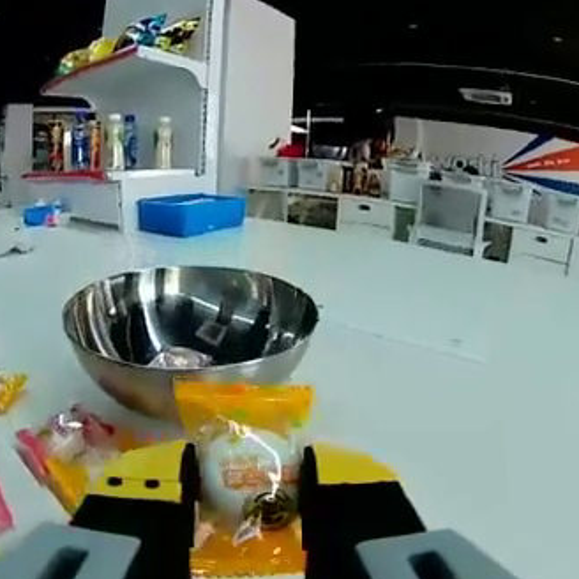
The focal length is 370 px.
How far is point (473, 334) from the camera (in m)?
0.434
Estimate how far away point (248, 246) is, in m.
0.871
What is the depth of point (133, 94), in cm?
126.3
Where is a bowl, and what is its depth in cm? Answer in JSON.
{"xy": [244, 318], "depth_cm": 33.6}
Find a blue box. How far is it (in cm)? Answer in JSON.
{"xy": [182, 216], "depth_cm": 93.0}
